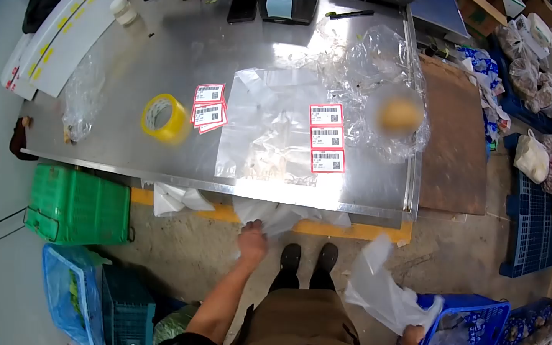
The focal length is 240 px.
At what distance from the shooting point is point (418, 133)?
45.5 centimetres

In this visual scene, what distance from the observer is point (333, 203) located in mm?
464

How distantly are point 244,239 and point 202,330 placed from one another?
262mm

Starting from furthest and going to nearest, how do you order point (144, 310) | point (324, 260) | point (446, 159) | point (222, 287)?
point (324, 260), point (144, 310), point (446, 159), point (222, 287)

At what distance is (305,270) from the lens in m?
1.19

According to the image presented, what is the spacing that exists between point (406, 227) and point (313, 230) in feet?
1.84

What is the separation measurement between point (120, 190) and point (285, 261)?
3.635 ft

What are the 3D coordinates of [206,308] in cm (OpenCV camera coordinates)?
(-13.7, 25.3, 38.0)

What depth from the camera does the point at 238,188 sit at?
18.91 inches

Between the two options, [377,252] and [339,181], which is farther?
[377,252]

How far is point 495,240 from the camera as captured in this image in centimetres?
111.0

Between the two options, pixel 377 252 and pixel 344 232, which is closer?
pixel 377 252

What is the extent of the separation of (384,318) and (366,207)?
1.638 ft

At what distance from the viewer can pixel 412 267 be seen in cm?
116.2

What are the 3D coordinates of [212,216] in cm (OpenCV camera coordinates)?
(-36.9, 24.5, 130.3)

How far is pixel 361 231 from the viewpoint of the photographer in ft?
4.00

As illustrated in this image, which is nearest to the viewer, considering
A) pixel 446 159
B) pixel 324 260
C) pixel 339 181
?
pixel 339 181

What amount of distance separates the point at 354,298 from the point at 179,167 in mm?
802

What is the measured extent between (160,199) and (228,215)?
2.054 ft

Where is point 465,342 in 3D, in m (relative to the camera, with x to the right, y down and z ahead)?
(1.176, 1.077, 0.821)

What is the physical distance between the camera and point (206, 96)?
1.706 ft

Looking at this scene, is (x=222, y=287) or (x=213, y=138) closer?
(x=222, y=287)

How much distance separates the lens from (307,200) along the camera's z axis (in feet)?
1.53
